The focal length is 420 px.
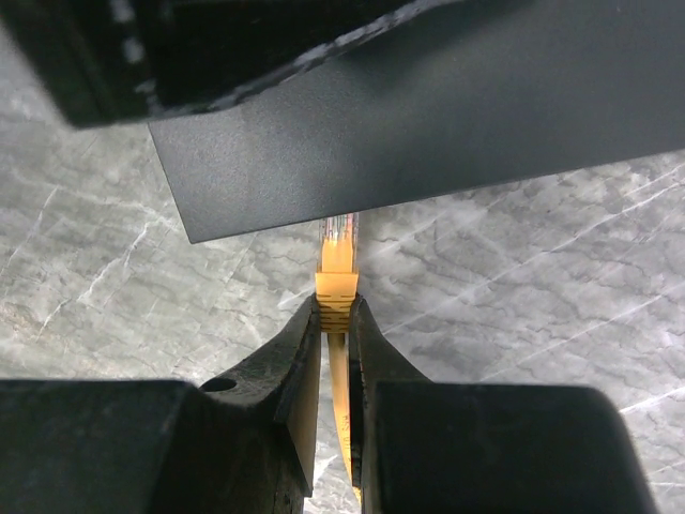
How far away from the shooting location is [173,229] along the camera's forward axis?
147 mm

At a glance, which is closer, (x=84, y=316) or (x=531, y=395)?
(x=531, y=395)

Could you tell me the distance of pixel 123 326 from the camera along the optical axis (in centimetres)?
16.4

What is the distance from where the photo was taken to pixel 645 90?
0.321 ft

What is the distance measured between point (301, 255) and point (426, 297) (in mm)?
46

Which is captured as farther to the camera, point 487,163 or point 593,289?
point 593,289

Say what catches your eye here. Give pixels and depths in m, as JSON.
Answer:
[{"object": "plug", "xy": [337, 262], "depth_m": 0.132}]

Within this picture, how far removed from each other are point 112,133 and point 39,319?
0.085 meters

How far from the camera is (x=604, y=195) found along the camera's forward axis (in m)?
0.130

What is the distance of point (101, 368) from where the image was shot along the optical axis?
0.565 feet

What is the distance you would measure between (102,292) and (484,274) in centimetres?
14.1

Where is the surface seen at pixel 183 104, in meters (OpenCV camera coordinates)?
(-0.021, -0.019, 0.054)

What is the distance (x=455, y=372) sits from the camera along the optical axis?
158 millimetres

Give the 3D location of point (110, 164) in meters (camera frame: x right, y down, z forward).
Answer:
(-0.081, -0.030, 0.141)

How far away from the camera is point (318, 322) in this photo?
0.394 feet

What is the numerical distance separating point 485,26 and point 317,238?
79 mm

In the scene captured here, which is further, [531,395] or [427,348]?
[427,348]

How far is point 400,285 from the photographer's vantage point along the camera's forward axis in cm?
14.7
